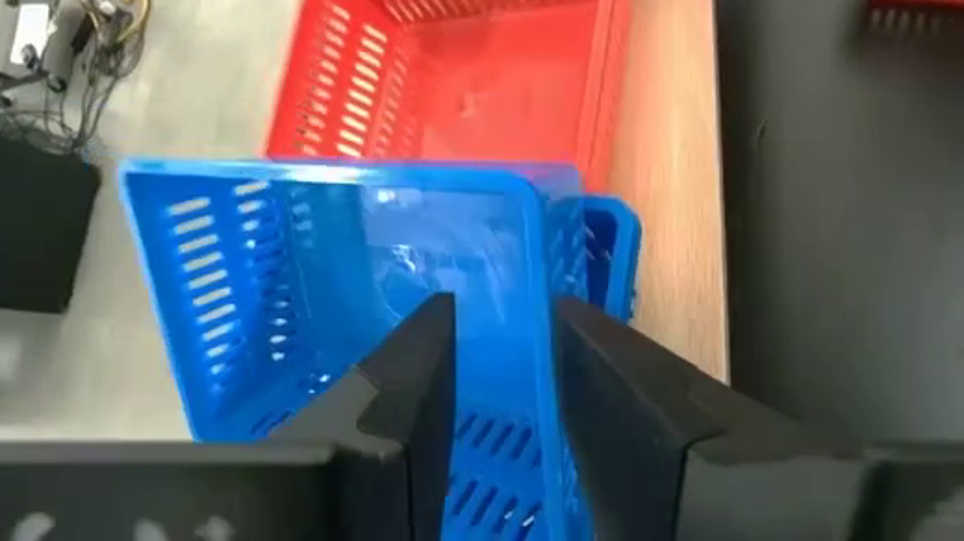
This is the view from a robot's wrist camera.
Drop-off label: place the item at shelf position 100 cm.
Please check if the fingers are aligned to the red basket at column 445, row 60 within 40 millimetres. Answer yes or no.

yes

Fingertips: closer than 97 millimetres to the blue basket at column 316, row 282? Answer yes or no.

no

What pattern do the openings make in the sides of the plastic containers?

Rows of short slots

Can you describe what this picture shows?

A dark two-fingered gripper is at the edge of a blue plastic basket, with another blue basket and a red basket nearby on a wooden surface.

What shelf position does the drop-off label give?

The label gives a shelf position of 100 cm.

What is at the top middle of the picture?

It is a red plastic basket with slotted sides.

